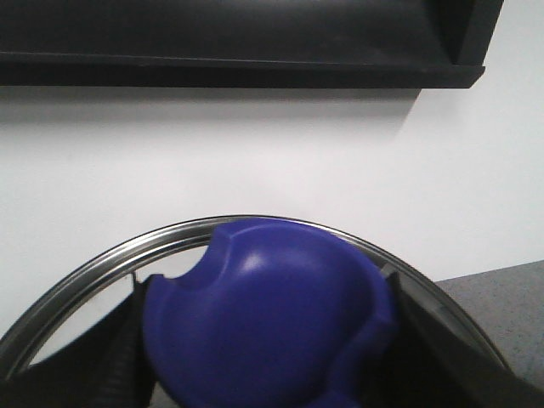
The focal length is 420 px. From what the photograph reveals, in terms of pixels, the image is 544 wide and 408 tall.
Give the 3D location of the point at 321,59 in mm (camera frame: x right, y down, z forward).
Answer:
(42, -108, 356)

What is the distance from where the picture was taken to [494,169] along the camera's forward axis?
555 millimetres

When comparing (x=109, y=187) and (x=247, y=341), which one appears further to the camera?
(x=109, y=187)

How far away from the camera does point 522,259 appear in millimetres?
676

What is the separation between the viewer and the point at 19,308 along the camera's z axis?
39.8cm

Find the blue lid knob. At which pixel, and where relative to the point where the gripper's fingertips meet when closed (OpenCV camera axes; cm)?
(263, 306), offset (-0.2, -0.2, -0.8)

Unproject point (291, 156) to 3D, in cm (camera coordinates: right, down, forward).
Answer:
(2.0, -3.2, 43.9)

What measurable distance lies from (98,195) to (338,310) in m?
0.326

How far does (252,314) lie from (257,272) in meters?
0.011

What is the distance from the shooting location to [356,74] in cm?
36.7

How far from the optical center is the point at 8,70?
268 millimetres

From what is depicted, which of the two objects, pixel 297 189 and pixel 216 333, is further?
pixel 297 189

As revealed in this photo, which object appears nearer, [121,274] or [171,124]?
[121,274]

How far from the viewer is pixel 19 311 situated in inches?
15.72

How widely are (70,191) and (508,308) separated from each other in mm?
571

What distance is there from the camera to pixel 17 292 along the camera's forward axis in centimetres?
39.0

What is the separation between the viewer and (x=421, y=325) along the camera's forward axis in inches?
3.73

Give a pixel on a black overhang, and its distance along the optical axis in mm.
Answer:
[238,42], 331 mm

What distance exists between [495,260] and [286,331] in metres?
0.647
